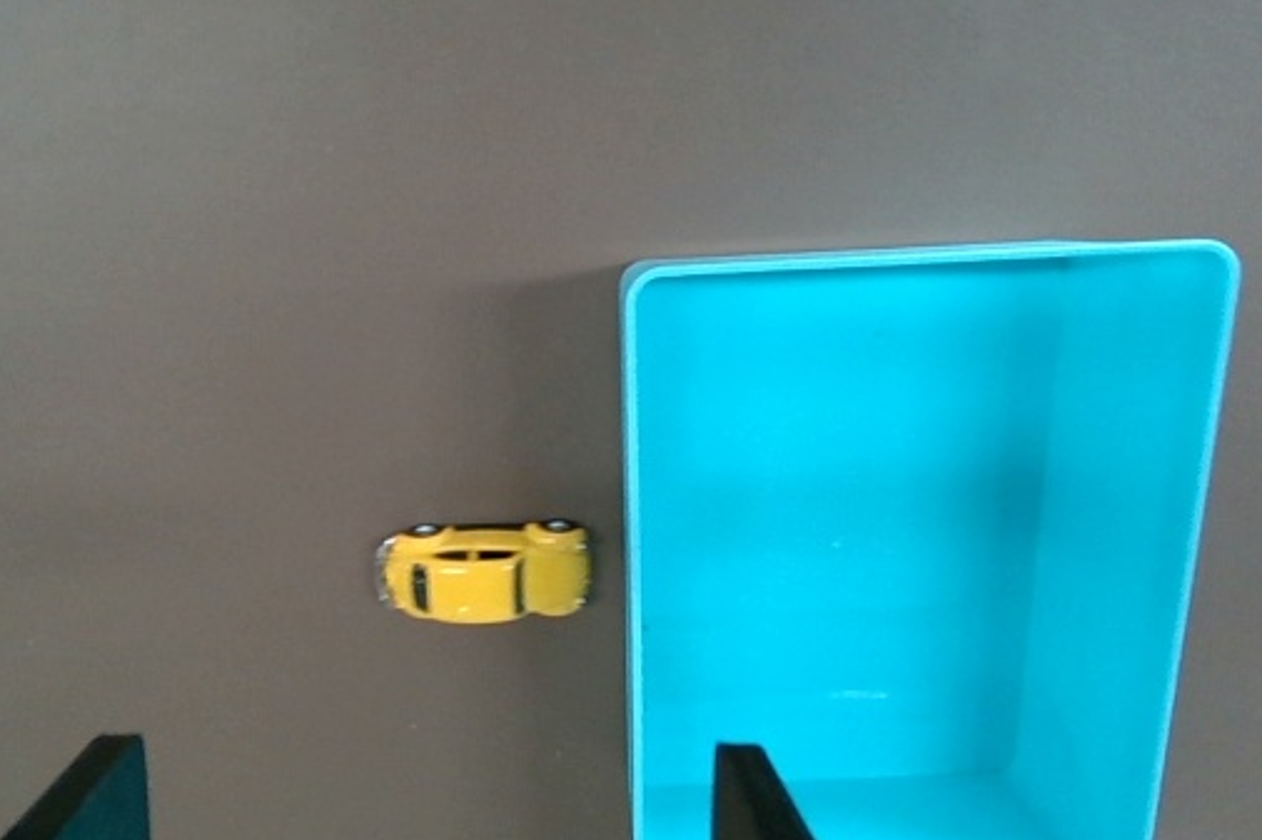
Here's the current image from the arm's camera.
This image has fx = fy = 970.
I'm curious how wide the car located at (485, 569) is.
Around 0.050 m across.

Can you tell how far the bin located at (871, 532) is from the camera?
0.509 m from the camera.

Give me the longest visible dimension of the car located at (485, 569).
I'd guess 0.108 m.

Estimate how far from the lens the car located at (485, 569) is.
I'd estimate 0.475 m.

